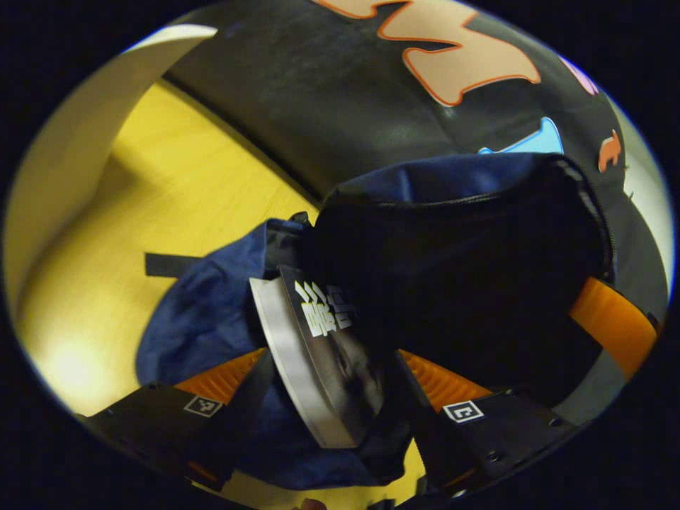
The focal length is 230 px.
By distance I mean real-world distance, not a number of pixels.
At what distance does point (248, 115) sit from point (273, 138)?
0.240 ft

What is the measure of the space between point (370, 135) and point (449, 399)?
405mm

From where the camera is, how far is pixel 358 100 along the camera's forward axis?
11.10 inches

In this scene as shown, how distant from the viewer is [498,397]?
0.190 feet

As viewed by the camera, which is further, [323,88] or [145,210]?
[323,88]

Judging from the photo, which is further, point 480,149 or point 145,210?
point 480,149

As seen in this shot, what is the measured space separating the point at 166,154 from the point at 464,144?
1.600 feet

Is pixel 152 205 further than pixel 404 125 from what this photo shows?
No

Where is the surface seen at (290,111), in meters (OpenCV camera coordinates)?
(-0.081, -0.274, 0.303)

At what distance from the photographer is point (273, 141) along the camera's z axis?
0.358 m

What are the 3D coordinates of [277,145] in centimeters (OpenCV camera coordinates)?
(-11.6, -23.2, 36.5)

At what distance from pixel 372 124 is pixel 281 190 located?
0.711ft

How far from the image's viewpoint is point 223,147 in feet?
1.071

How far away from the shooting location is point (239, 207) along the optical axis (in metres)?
0.294

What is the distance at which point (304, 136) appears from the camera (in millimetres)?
346

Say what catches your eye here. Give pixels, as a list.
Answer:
- dark-covered book [326, 354]
- schoolbag [450, 284]
- black strap [167, 264]

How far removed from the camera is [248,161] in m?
0.367

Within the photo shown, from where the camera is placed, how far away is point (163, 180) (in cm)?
19.7
